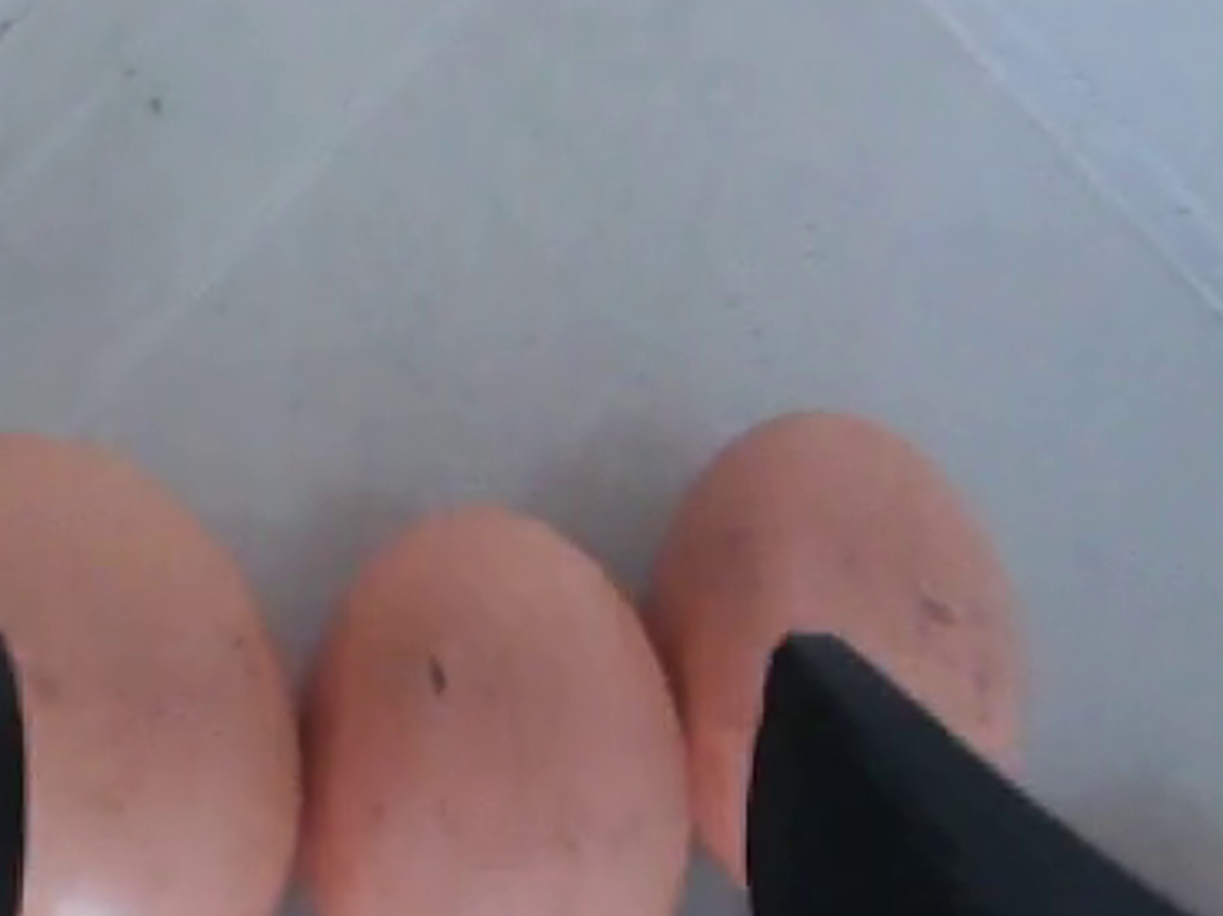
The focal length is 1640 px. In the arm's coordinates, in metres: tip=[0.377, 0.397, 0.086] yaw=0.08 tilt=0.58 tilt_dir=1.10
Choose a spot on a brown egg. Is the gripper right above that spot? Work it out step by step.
Brown egg: at (498, 781)
Spot straight below the gripper: (252, 689)
Offset right in the image ≈ 0.024 m
Offset up in the image ≈ -0.009 m
Image right, in the arm's axes = (cos(yaw), sin(yaw)) = (cos(0.08), sin(0.08)) = (0.997, 0.080)
Image up, in the arm's axes = (-sin(yaw), cos(yaw)) = (-0.080, 0.997)
Move = offset right × image right + offset up × image up = 0.024 × (0.997, 0.080) + (-0.009) × (-0.080, 0.997) = (0.025, -0.007) m
New position = tip + move = (0.377, 0.397) + (0.025, -0.007) = (0.402, 0.390) m
Distance to move = √(0.025² + (-0.007)²) = 0.026 m
Lined up (within 0.02 m)? 0.026 ≥ 0.02, so no
